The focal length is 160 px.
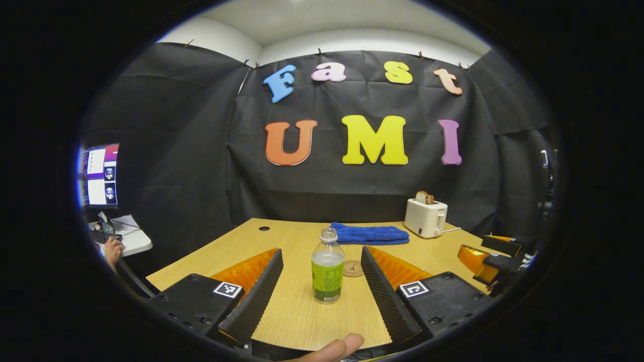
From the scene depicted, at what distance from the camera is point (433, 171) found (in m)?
0.690

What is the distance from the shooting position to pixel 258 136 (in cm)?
85.1

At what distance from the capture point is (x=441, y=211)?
490 millimetres

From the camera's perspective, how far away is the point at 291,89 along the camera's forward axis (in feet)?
2.780

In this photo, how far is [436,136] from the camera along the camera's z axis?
67.8 centimetres

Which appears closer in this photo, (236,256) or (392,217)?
(236,256)

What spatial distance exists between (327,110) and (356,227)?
0.692 metres

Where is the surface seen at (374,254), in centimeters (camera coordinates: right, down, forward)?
(4.9, 7.3, 13.1)

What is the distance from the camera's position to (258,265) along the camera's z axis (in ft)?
0.350

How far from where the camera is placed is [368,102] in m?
0.744

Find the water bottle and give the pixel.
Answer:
(327, 266)

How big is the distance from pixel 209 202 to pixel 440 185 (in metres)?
1.249

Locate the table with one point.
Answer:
(302, 322)

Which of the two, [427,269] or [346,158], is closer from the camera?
[427,269]

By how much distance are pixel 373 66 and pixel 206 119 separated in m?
1.093

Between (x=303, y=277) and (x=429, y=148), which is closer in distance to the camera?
(x=303, y=277)

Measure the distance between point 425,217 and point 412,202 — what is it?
0.121 meters

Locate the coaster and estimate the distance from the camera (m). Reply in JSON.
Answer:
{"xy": [352, 268], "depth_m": 0.370}

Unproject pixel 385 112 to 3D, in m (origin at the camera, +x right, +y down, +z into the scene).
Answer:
(0.335, -0.434, 0.730)

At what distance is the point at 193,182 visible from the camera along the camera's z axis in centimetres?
64.0
